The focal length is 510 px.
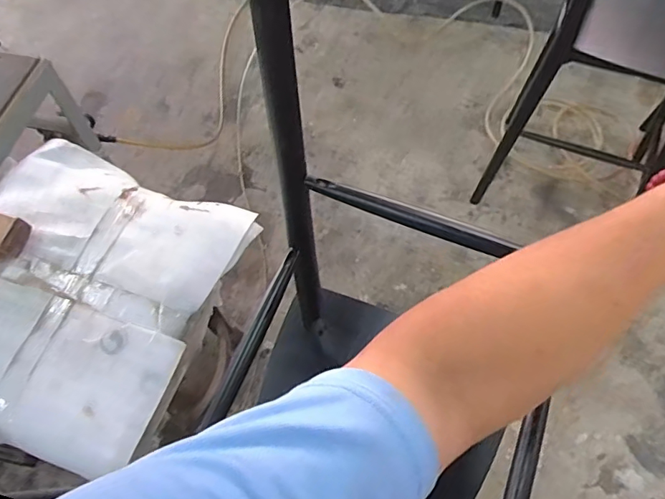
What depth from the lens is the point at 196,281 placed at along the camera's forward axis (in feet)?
2.76

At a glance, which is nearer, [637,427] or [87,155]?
[87,155]

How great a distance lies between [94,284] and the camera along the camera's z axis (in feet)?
2.63

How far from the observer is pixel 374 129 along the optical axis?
193.5 cm

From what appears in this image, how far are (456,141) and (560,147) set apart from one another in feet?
1.16

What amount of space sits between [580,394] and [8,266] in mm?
1410

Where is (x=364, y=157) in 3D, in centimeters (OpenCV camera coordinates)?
(11.5, -33.8, 189.2)

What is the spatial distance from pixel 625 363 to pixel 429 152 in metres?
0.90

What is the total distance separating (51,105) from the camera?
1.10 metres

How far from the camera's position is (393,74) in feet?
6.66

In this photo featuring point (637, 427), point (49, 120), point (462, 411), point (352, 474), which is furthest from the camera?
point (637, 427)

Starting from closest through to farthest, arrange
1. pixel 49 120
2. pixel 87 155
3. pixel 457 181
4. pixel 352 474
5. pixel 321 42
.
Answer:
pixel 352 474, pixel 87 155, pixel 49 120, pixel 457 181, pixel 321 42

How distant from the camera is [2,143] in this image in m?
0.95

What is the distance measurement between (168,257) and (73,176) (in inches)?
9.68

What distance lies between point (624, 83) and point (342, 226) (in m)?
1.27

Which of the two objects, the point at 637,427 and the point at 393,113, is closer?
the point at 637,427

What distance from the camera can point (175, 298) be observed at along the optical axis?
823 millimetres

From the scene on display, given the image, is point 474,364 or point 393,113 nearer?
point 474,364

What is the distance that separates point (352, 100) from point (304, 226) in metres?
1.42

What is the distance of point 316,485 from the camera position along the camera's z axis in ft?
0.76

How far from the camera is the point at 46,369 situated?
0.72 metres

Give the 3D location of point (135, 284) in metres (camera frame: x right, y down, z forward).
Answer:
(-0.313, 0.056, 0.799)

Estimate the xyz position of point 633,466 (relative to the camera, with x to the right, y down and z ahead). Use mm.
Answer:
(761, 550, 1355)
